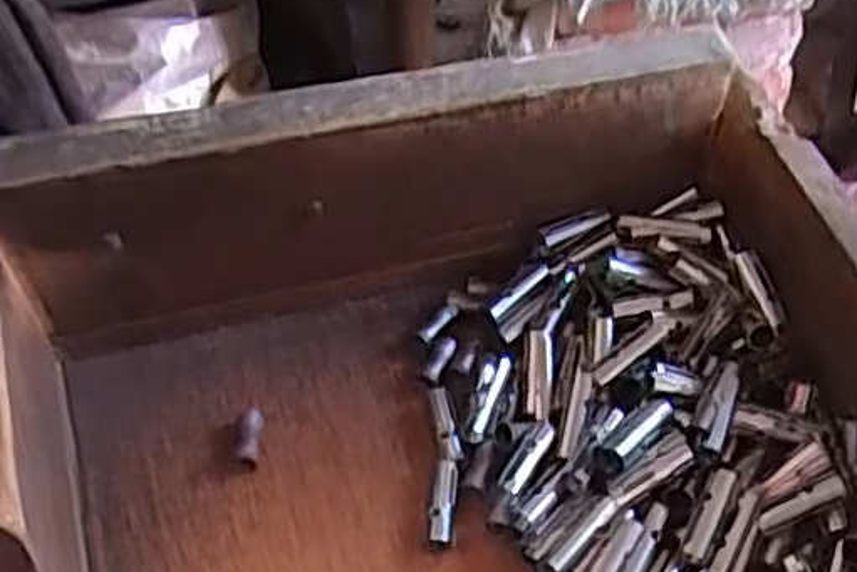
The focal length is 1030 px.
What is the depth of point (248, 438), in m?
0.418
